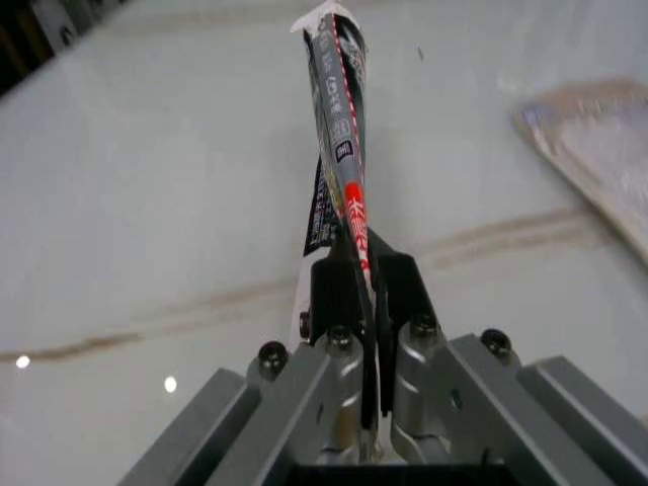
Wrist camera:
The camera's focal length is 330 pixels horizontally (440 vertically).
### Could you figure out which of the surface at [417, 83] and the surface at [586, 221] is farther away? Answer in a sentence.
In this photo, of the surface at [417, 83] and the surface at [586, 221], the more distant one is the surface at [417, 83].

### Could you figure out which of the surface at [231, 343] and the surface at [293, 97] is farther away? Answer in a sentence.
In this photo, of the surface at [231, 343] and the surface at [293, 97], the more distant one is the surface at [293, 97].

### Could you figure out which of the surface at [432, 267] and the surface at [146, 424] is farther away? Answer in a sentence.
In this photo, of the surface at [432, 267] and the surface at [146, 424], the more distant one is the surface at [432, 267].

